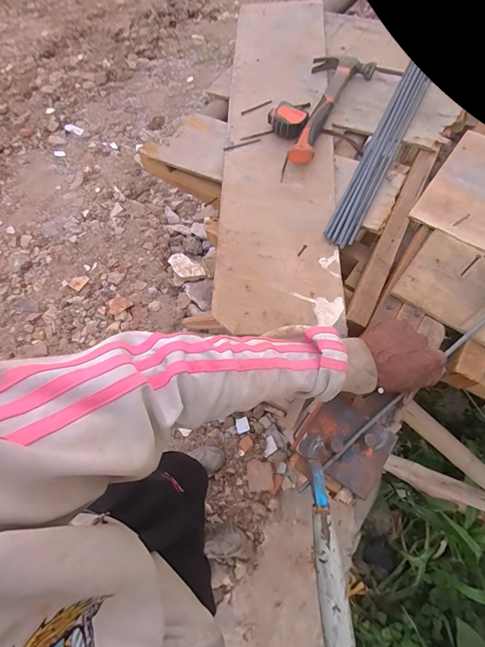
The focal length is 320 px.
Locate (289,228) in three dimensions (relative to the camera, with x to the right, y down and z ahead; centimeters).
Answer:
(8.2, -16.5, 56.0)

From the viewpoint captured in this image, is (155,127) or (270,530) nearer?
(270,530)

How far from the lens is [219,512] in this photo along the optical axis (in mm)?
1257

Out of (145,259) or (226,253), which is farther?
(145,259)

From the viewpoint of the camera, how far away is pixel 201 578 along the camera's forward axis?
0.728 m

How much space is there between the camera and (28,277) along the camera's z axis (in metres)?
1.736

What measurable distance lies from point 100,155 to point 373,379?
7.890 ft

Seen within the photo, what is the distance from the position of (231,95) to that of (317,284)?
496 mm

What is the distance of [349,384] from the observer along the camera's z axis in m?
0.370

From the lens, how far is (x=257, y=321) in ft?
1.591

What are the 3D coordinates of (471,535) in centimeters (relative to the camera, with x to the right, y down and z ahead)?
(82.6, 76.3, 116.4)

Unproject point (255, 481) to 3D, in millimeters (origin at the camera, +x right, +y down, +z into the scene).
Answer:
(50, 629, 1283)

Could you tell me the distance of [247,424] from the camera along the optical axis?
137.2 cm

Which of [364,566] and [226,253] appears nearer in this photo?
[226,253]

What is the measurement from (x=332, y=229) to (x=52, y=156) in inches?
90.00

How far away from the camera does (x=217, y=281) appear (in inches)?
20.43

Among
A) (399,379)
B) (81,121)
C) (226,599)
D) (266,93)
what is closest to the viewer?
(399,379)

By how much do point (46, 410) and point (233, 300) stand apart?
324mm

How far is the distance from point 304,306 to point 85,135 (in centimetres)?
247.6

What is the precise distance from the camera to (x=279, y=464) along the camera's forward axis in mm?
1290

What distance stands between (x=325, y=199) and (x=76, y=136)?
93.15 inches

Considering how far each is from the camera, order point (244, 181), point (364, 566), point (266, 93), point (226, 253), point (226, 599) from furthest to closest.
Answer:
point (364, 566) > point (226, 599) > point (266, 93) > point (244, 181) > point (226, 253)

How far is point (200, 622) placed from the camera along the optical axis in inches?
14.53
